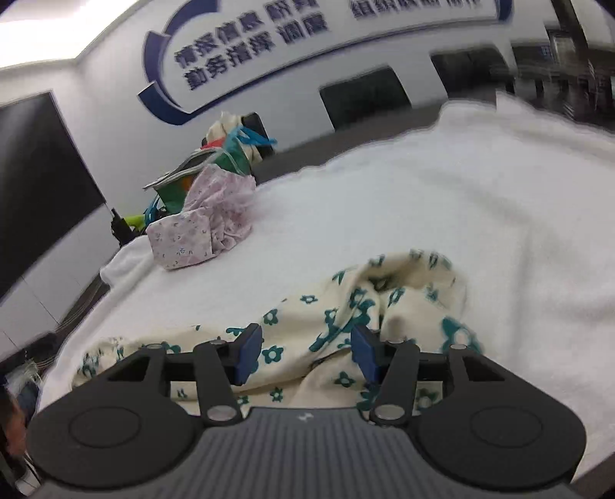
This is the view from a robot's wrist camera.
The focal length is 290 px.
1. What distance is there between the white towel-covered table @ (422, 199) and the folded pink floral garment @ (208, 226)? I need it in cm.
32.9 cm
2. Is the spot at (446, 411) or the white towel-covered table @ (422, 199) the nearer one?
the spot at (446, 411)
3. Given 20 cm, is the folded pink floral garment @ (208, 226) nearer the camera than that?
nope
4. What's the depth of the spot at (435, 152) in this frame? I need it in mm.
437 mm
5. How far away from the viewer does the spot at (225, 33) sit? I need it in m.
1.816 m
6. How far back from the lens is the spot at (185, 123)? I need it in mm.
2273 mm
